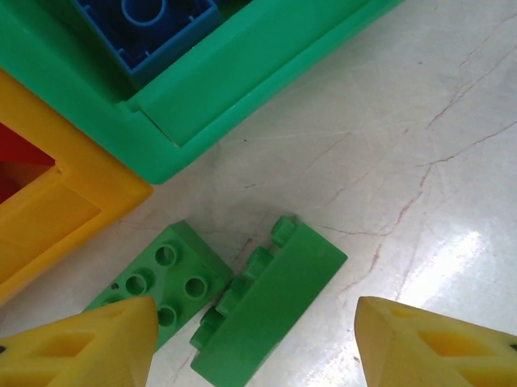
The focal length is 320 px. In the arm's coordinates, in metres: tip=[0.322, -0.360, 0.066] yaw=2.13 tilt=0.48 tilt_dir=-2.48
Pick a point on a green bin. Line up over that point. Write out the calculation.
Green bin: at (266, 64)
Spot straight below the gripper: (258, 300)
Error right in the picture ≈ 0.004 m
Error up in the picture ≈ 0.076 m
Picture right, in the arm's axes = (cos(yaw), sin(yaw)) = (cos(2.13), sin(2.13)) = (-0.531, 0.848)
Picture up, in the arm's axes = (-sin(yaw), cos(yaw)) = (-0.848, -0.531)
Move = error right · picture right + error up · picture up = 0.004 · (-0.531, 0.848) + 0.076 · (-0.848, -0.531) = (-0.067, -0.037) m
Goal = tip + move = (0.322, -0.360) + (-0.067, -0.037) = (0.255, -0.397) m
Distance to move = √((-0.067)² + (-0.037)²) = 0.077 m
Lined up before the move (within 0.02 m)? 0.077 ≥ 0.02, so no
